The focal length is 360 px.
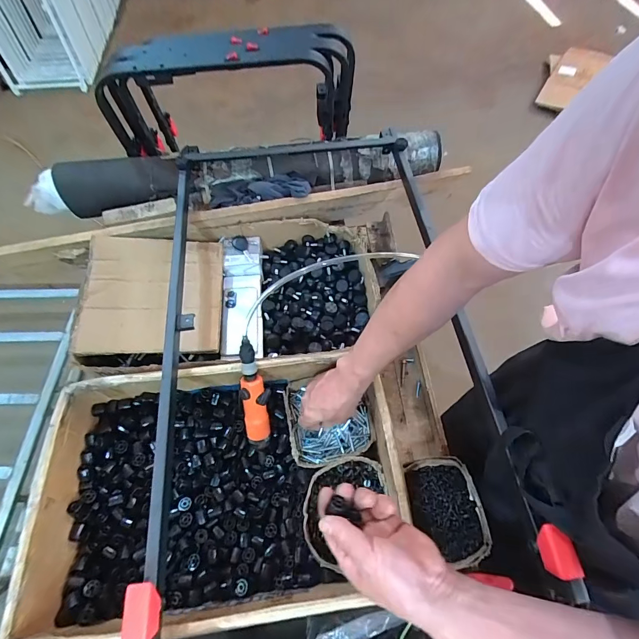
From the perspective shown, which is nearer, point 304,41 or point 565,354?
point 565,354

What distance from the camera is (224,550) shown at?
0.590m

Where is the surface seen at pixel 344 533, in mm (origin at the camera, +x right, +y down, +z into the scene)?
(27, 232, 395)

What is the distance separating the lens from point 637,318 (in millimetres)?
243

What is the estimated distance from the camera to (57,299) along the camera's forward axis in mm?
1655

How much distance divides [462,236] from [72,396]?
626mm

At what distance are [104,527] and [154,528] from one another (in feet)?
0.663

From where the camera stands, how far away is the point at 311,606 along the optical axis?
1.467ft

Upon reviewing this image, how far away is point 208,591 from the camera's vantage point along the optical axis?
542 millimetres

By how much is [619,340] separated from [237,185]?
30.60 inches

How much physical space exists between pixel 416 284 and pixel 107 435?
576 mm

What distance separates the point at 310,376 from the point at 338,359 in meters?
0.103

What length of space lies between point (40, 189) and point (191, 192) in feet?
1.181

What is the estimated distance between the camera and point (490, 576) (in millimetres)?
592

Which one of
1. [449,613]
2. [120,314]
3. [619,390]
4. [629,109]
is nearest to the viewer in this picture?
[629,109]

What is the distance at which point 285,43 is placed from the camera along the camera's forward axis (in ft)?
2.647

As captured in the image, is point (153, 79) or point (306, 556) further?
point (153, 79)

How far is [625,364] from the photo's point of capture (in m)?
0.262

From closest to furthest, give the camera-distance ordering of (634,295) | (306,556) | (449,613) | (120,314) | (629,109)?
(629,109) → (634,295) → (449,613) → (306,556) → (120,314)

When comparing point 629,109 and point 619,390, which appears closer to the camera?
point 629,109

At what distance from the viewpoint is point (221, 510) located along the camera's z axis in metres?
0.607

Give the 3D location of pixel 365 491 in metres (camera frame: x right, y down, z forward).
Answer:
(0.054, 0.203, 0.427)

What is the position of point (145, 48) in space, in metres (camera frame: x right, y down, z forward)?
(-0.366, -0.568, 0.761)
